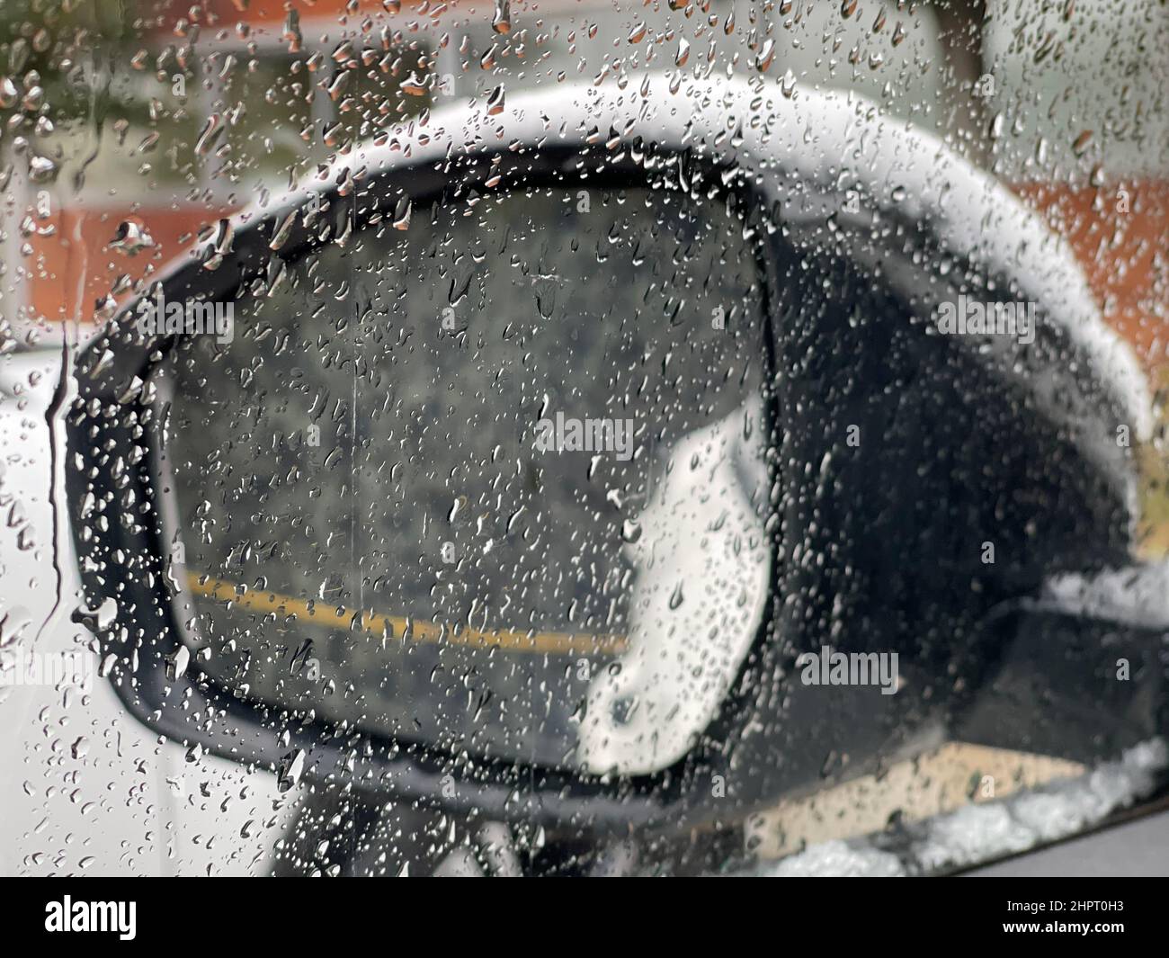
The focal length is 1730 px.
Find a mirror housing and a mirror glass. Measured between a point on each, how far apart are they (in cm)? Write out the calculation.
Mirror housing: pixel (599, 153), depth ≈ 42.3 cm
Mirror glass: pixel (486, 478), depth ≈ 43.6 cm
Gap in the image plane ≈ 8.4 cm
Depth gap = 43.6 − 42.3 = 1.3 cm
Distance = √(gap in the image plane² + depth gap²) = √(8.4² + 1.3²) = 8.5 cm
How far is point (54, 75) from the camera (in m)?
0.37
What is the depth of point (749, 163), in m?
0.44
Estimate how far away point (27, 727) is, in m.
0.38
